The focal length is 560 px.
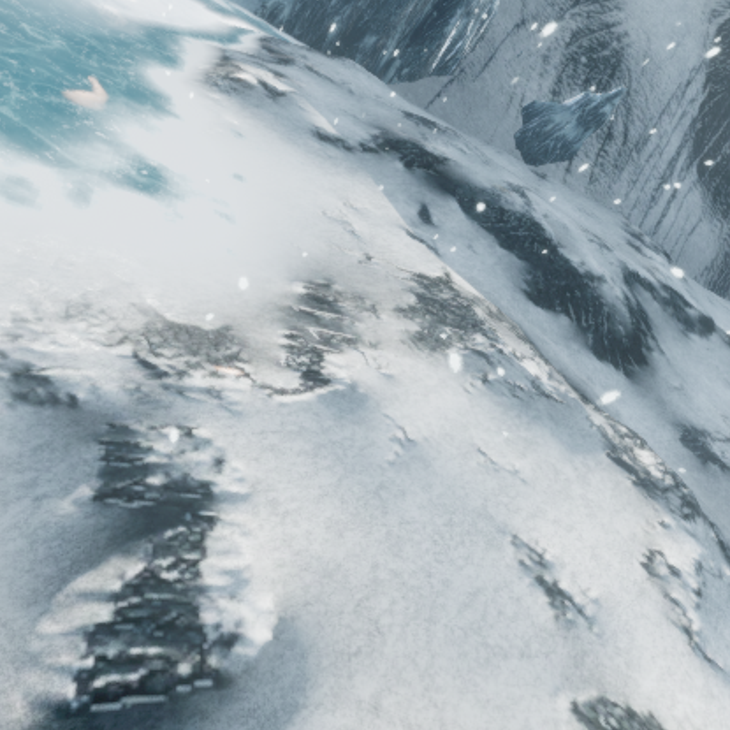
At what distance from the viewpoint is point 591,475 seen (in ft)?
12.7

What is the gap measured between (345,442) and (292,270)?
205 cm

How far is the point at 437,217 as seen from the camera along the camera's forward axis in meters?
7.18

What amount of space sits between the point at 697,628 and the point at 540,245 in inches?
215

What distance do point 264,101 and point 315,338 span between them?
184 inches

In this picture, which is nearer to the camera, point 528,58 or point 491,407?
point 491,407

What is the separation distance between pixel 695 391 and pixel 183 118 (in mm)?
7130

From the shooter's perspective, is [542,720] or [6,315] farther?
[6,315]

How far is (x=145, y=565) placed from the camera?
2042 millimetres

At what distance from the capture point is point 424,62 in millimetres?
12812

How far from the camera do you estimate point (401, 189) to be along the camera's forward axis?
7.37 meters

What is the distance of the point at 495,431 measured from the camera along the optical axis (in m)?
3.74

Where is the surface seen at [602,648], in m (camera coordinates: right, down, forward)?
(1.15, 1.39, 2.72)

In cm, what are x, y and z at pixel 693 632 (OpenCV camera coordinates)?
(181, 149, 312)

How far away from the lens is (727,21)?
15.4 metres

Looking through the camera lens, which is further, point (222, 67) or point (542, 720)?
point (222, 67)

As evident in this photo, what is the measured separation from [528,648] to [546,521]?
0.90 m

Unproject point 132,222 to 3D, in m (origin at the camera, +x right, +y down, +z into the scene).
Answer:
(-1.71, -1.03, 4.11)

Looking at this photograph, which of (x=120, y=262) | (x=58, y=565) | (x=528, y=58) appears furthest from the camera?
(x=528, y=58)

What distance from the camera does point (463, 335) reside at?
4620 millimetres

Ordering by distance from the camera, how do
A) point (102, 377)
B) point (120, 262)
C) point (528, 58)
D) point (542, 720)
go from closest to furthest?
1. point (542, 720)
2. point (102, 377)
3. point (120, 262)
4. point (528, 58)

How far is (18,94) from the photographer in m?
4.84

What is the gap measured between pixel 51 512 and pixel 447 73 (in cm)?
1361
